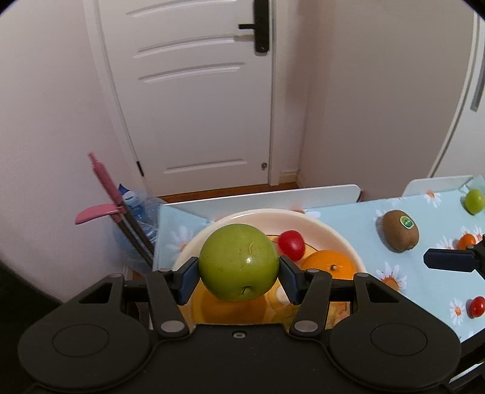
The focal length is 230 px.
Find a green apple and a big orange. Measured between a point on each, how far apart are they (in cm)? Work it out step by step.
Green apple: pixel (238, 259), depth: about 12.7 cm
Big orange: pixel (332, 262), depth: about 19.4 cm
Offset across the image: about 8.9 cm
Depth offset = 19.4 - 12.7 = 6.7 cm
Distance = sqrt(offset across the image^2 + depth offset^2) = sqrt(8.9^2 + 6.7^2) = 11.1 cm
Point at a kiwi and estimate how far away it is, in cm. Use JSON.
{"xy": [401, 232], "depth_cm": 23.9}
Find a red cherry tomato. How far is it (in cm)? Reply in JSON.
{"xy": [290, 241], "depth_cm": 24.2}
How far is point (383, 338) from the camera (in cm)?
4.8
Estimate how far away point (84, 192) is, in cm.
74.2
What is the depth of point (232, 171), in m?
1.361
